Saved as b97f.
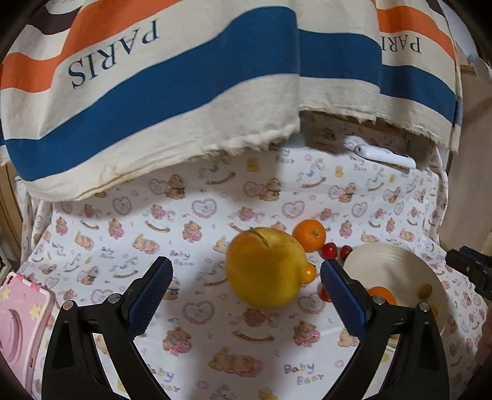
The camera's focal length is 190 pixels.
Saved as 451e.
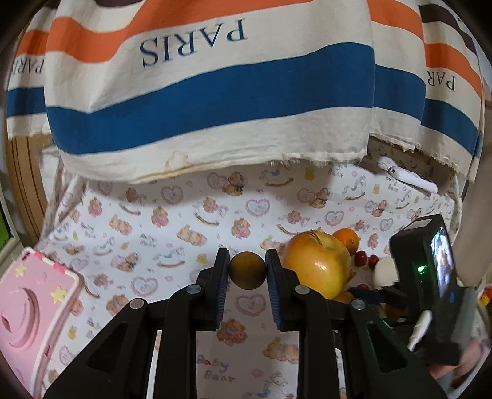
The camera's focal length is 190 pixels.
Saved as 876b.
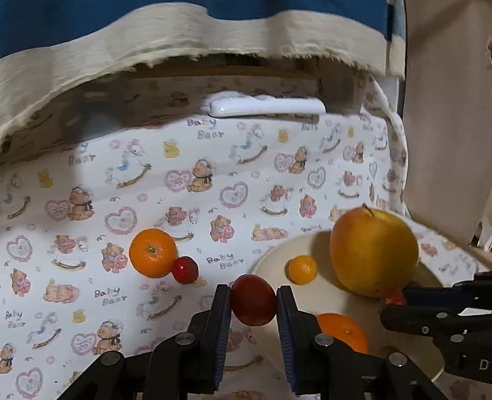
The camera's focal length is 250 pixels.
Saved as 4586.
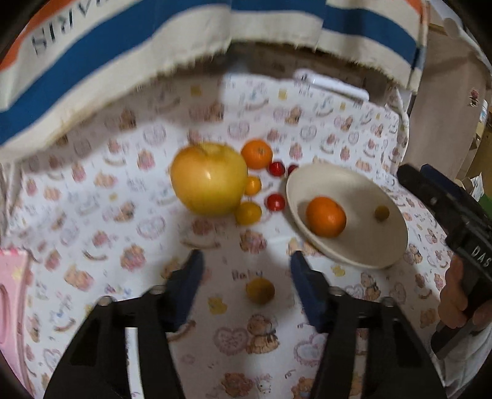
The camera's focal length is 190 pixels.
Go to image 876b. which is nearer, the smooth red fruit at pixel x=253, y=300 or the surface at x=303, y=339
the surface at x=303, y=339
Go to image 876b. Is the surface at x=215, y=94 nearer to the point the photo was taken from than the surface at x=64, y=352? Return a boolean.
false
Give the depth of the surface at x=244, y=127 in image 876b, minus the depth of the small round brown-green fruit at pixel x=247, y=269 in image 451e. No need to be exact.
156 millimeters
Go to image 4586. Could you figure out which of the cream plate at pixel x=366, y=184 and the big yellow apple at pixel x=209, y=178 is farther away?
the cream plate
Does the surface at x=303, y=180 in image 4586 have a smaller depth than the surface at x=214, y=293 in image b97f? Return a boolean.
false
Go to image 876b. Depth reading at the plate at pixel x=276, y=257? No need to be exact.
237 millimeters
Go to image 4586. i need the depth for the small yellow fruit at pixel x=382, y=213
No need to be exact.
231 millimeters
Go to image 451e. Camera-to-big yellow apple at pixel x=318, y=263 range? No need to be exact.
178 millimeters
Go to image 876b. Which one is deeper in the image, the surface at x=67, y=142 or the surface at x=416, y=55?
the surface at x=416, y=55
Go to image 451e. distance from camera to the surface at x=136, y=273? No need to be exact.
207 millimeters
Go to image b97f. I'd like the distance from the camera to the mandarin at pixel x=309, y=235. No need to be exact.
258 millimeters
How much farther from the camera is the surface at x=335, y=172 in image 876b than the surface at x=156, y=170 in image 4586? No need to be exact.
88 millimeters
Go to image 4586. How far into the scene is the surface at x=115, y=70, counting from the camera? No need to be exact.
126 millimeters
